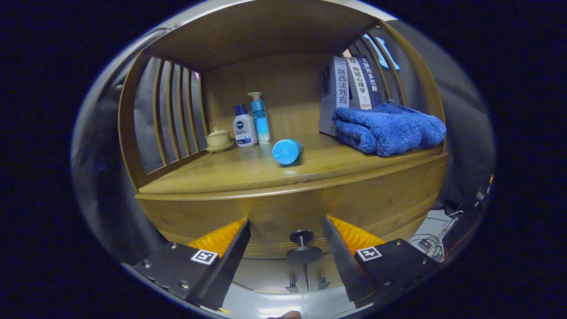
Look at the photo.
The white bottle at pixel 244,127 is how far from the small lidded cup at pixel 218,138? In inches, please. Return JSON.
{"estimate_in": 3.4}
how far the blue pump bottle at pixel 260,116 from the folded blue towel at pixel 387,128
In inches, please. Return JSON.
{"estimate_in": 13.1}
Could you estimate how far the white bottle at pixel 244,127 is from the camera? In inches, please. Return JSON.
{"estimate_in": 14.9}
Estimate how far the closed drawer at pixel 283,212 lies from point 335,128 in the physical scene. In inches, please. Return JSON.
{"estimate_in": 10.7}
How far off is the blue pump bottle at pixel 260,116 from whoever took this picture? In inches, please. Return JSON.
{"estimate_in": 15.1}
